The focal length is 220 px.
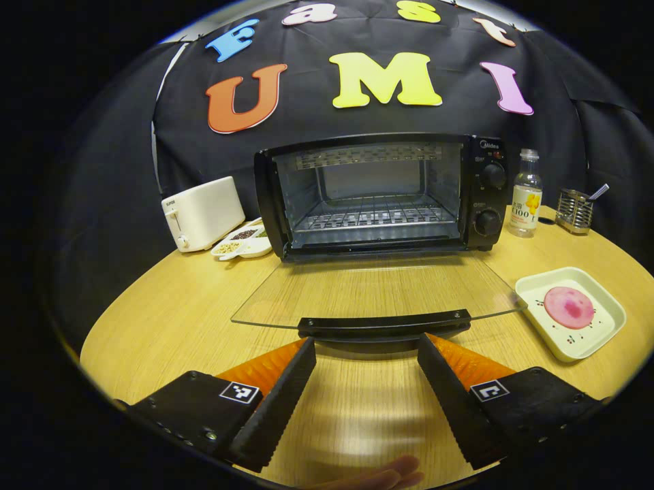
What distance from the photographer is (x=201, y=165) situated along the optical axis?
61.9 cm

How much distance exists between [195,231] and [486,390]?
53.4 centimetres

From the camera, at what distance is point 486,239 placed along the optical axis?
0.807 ft

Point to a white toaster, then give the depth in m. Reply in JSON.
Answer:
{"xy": [201, 213], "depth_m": 0.431}

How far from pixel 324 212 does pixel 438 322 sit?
1.026ft

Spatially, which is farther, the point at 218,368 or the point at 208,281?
the point at 208,281

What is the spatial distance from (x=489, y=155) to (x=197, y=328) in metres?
0.438

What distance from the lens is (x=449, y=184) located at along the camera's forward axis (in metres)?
0.270

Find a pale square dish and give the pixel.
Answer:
(605, 333)

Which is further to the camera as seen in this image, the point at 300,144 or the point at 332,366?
the point at 300,144

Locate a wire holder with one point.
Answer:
[573,211]

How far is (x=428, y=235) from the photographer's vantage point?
283 millimetres

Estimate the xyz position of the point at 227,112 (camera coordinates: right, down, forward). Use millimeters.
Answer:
(-360, -490, 538)

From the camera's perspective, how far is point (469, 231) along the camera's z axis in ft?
0.806

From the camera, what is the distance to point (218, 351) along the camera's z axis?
0.183 metres

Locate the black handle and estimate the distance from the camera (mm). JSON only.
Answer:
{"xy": [384, 325], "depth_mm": 144}

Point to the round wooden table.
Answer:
(173, 320)

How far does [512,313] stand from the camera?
0.494 feet

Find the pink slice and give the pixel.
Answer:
[569, 307]

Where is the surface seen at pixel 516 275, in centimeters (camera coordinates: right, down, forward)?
(24.0, 4.4, 19.8)

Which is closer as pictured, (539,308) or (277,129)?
(539,308)

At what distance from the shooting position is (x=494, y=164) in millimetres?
192

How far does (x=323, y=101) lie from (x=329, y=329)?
2.113ft
